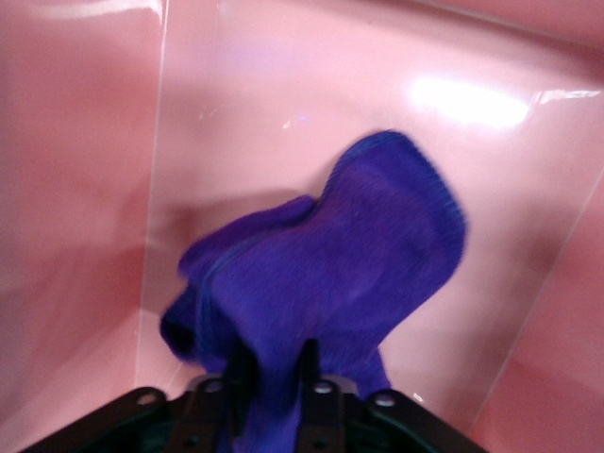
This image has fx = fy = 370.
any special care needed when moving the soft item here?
Pinch a fold firmly, lift slowly
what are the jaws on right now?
A bluish-purple cloth
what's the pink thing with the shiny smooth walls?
Looks like a bin or box interior
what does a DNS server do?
Translates domain names to IP addresses
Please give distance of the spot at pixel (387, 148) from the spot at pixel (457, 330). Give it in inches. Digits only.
4.6
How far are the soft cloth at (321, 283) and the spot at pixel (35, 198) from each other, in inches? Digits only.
4.0
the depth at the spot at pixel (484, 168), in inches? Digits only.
7.1
